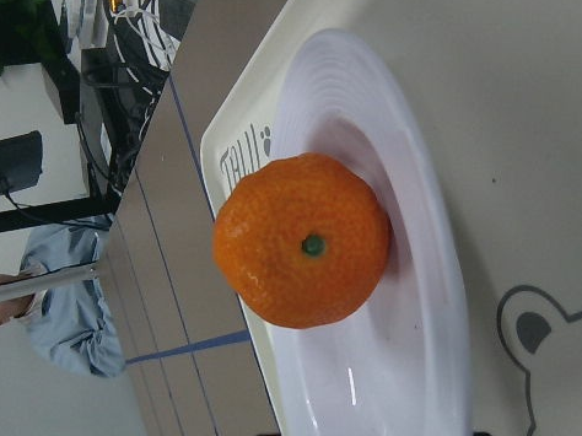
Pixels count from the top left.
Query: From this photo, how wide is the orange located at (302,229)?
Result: 6.7 cm
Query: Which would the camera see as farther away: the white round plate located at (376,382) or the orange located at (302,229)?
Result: the white round plate
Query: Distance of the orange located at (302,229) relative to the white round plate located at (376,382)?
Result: 10.5 cm
